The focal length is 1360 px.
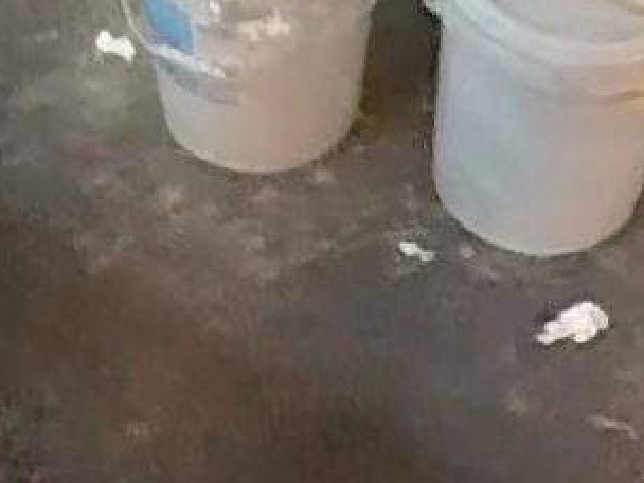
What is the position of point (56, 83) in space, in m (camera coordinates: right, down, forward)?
(-0.309, -0.183, 1.569)

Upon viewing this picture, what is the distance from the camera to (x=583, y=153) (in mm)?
1429

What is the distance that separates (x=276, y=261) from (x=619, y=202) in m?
0.394

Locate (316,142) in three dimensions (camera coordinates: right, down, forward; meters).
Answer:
(-0.006, -0.114, 1.562)

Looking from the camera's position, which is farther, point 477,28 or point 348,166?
point 348,166

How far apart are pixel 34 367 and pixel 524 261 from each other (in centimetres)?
56.6

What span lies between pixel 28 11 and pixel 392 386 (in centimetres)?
62.6

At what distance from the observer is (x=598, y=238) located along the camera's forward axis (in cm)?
157.3

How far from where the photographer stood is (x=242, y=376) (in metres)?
1.435

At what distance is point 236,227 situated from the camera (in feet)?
4.934

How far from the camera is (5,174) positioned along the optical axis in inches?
60.31

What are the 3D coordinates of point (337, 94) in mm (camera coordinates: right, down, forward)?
(18, -163, 1501)

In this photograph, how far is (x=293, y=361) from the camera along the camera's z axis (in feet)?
4.795

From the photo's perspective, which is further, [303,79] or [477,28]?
[303,79]

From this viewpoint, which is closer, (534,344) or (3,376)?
(3,376)

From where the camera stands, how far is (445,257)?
1570 mm

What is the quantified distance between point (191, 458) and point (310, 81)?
0.419 m

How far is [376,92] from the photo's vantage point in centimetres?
154.1

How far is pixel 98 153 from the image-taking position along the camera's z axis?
5.074 feet

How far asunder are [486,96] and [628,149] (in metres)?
0.222

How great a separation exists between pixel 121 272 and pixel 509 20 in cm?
49.9
